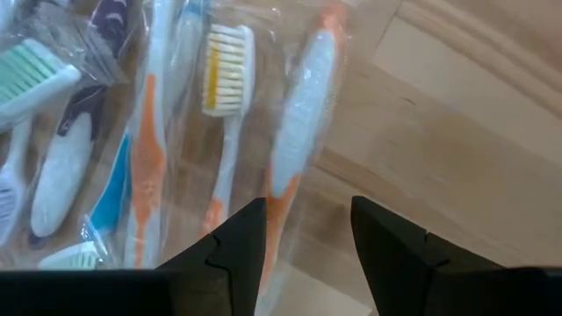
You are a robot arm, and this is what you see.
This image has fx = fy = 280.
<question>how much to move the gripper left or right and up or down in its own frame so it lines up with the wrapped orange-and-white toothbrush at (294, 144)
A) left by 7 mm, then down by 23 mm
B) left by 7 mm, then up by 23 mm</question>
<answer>B</answer>
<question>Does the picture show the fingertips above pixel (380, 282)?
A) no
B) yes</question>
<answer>B</answer>
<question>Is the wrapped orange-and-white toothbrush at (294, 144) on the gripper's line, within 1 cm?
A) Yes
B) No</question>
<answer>B</answer>
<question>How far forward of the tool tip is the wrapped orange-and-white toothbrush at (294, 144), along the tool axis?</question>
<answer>6 mm.</answer>
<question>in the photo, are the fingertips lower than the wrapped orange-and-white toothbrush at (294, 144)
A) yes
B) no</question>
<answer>A</answer>
